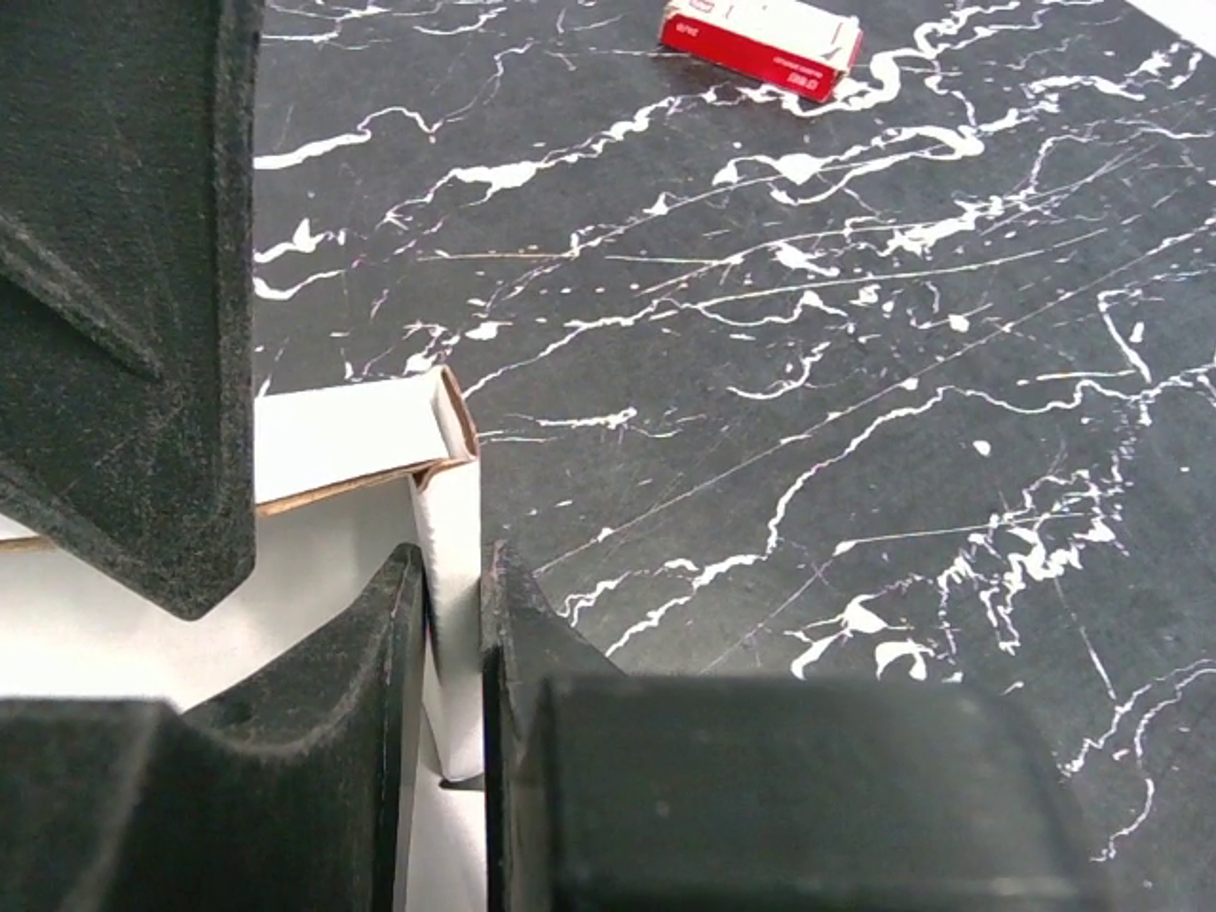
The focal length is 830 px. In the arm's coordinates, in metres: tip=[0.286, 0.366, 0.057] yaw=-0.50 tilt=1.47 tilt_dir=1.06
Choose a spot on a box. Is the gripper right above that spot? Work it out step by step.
Box: pixel (772, 38)
Where the gripper would land: (454, 561)
Gap right in the image: about 0.119 m
Gap up in the image: about 0.237 m
Image right, in the arm's axes = (cos(yaw), sin(yaw)) = (cos(-0.50), sin(-0.50)) = (0.878, -0.479)
Image up, in the arm's axes = (-sin(yaw), cos(yaw)) = (0.479, 0.878)
Move = gap right * image right + gap up * image up = 0.119 * (0.878, -0.479) + 0.237 * (0.479, 0.878) = (0.218, 0.151) m
New position = tip + move = (0.286, 0.366) + (0.218, 0.151) = (0.504, 0.517) m
Length of the move = sqrt(0.218^2 + 0.151^2) = 0.265 m
Lined up (within 0.02 m)? 0.265 >= 0.02, so no
